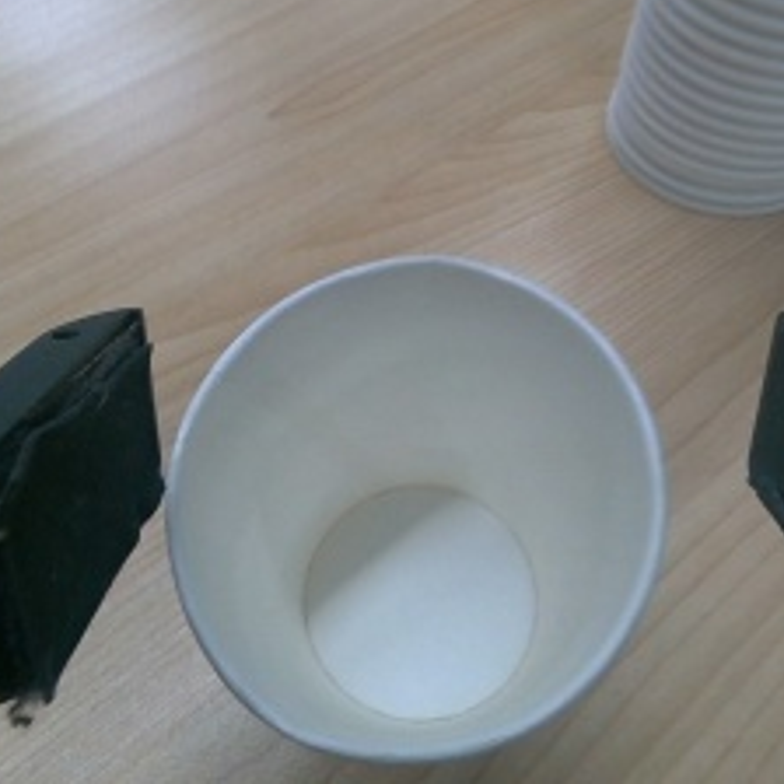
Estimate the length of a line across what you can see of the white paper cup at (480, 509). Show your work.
Actual size ≈ 6.6 cm
Opposite edges: (166, 509), (663, 509)
Size in pixels = 663 − 166 = 497 px
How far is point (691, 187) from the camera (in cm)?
22.6
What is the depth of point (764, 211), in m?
0.229
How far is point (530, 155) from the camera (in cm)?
24.6
